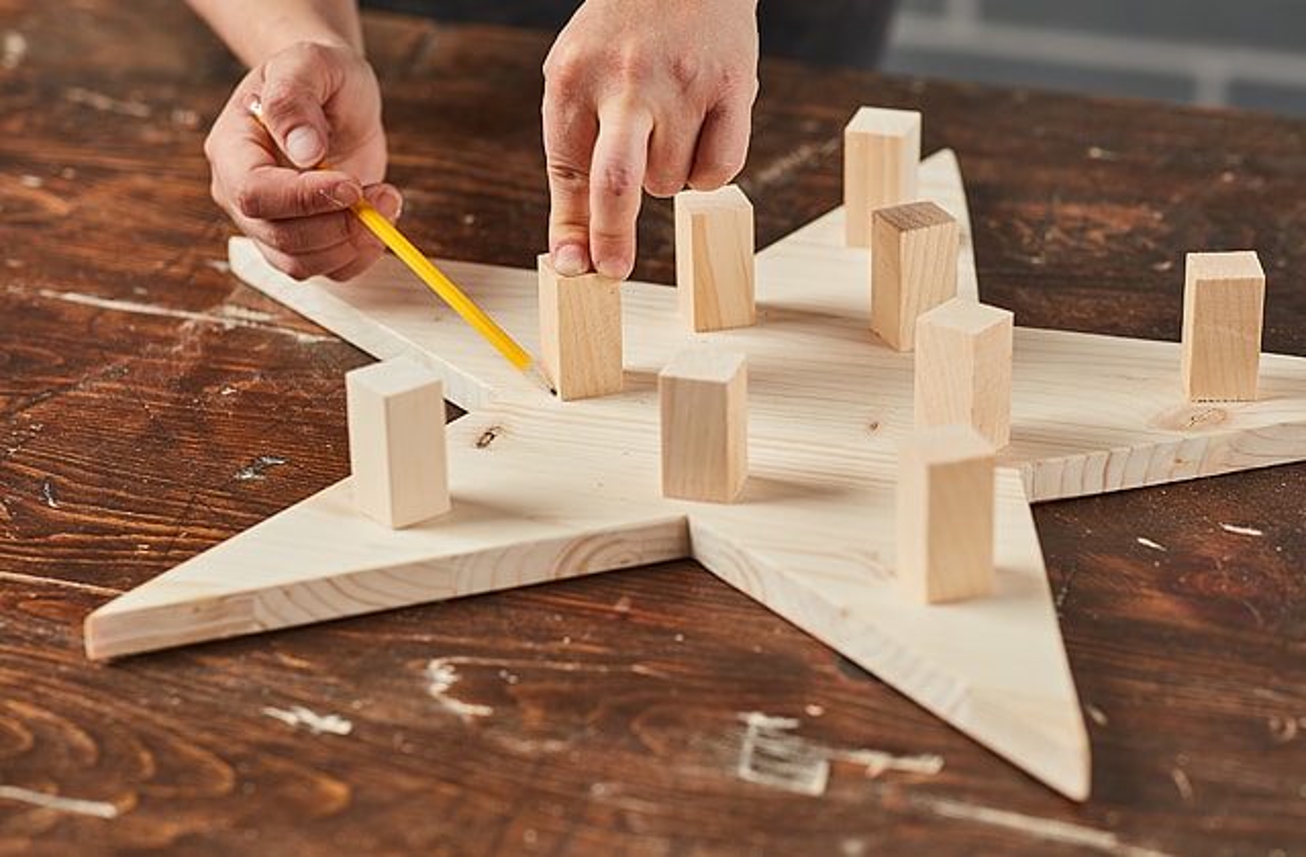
Q1. Along the viewing direction, how far away is the yellow pencil at (437, 280)? No need to be exact.
A1. Depth: 104 cm.

Q2. Which object has the greater depth, the spot at pixel (227, 260) or the spot at pixel (645, 29)?
A2. The spot at pixel (227, 260).

Q3. Could you estimate how far the wooden block at (945, 515) is from the camera? No need to be exact.
A3. About 87 cm from the camera.

Q4. Compute the depth of the spot at pixel (1251, 488) in camera coordinates. No need to be exact.
A4. Roughly 96 cm from the viewpoint.

Q5. Based on this photo, what's the distance between the yellow pencil at (437, 280) and the wooden block at (945, 515)? No need to be exact.
A5. roughly 26 cm

Q6. Along the viewing direction, how far away is the spot at pixel (174, 492)? No need to be exact.
A6. Maybe 97 cm.

Q7. What is the true 3D distance from the spot at pixel (227, 260) to the spot at pixel (645, 29)? No need to be exact.
A7. 27 cm or so.

